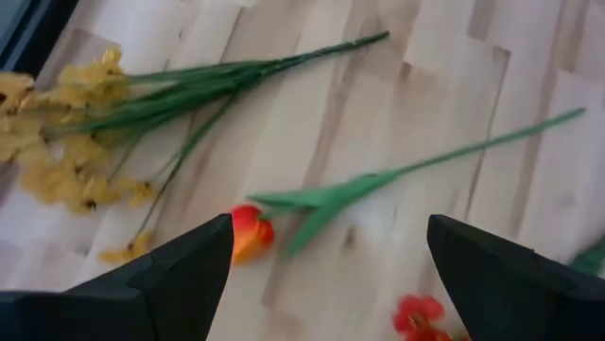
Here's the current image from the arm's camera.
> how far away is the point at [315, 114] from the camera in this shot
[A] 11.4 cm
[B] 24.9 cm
B
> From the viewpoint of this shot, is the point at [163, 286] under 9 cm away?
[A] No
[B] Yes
B
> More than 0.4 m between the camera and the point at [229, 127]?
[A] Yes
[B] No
B
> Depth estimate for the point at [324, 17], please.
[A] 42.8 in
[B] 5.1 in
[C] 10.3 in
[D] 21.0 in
C
